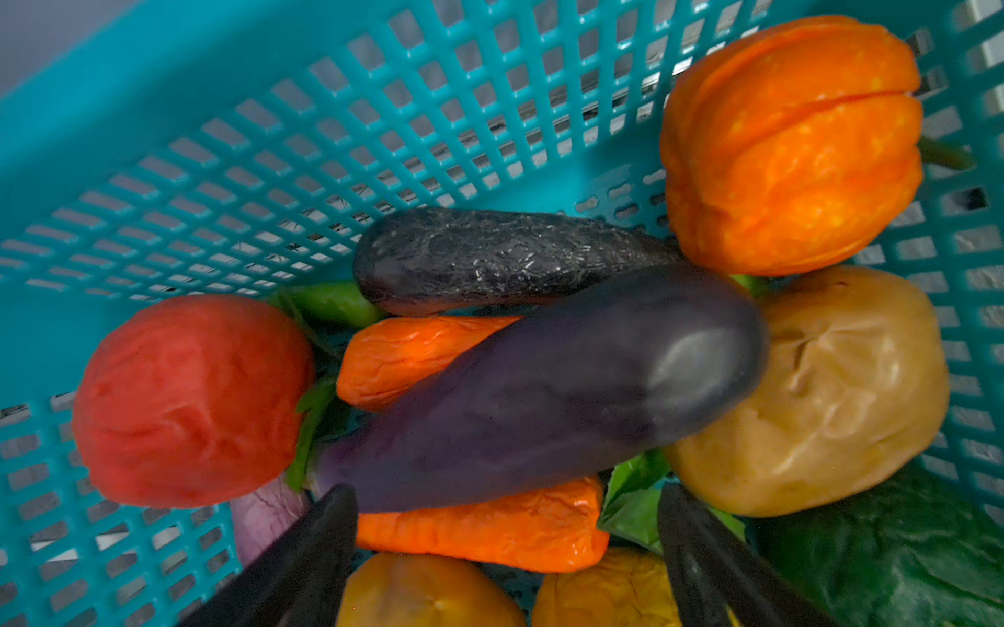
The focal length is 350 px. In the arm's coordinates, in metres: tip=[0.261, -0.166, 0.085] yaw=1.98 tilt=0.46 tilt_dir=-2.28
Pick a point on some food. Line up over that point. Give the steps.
Food: at (845, 410)
Where the gripper would land: (513, 473)
Offset right in the picture ≈ 0.091 m
Offset up in the picture ≈ 0.023 m
Picture right, in the arm's axes = (cos(yaw), sin(yaw)) = (cos(1.98), sin(1.98)) = (-0.398, 0.917)
Picture up, in the arm's axes = (-sin(yaw), cos(yaw)) = (-0.917, -0.398)
Move = offset right × picture right + offset up × picture up = 0.091 × (-0.398, 0.917) + 0.023 × (-0.917, -0.398) = (-0.057, 0.074) m
Target = tip + move = (0.261, -0.166) + (-0.057, 0.074) = (0.204, -0.092) m
Distance to move = √((-0.057)² + 0.074²) = 0.093 m
Lined up before the move (within 0.02 m)? 0.093 ≥ 0.02, so no
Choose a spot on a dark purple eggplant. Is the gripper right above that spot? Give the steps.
Dark purple eggplant: at (622, 367)
Where the gripper would land: (513, 473)
Offset right in the picture ≈ 0.031 m
Offset up in the picture ≈ 0.036 m
Picture right, in the arm's axes = (cos(yaw), sin(yaw)) = (cos(1.98), sin(1.98)) = (-0.398, 0.917)
Picture up, in the arm's axes = (-sin(yaw), cos(yaw)) = (-0.917, -0.398)
Move = offset right × picture right + offset up × picture up = 0.031 × (-0.398, 0.917) + 0.036 × (-0.917, -0.398) = (-0.045, 0.014) m
Target = tip + move = (0.261, -0.166) + (-0.045, 0.014) = (0.216, -0.152) m
Distance to move = √((-0.045)² + 0.014²) = 0.047 m
Lined up (within 0.02 m)? 0.047 ≥ 0.02, so no
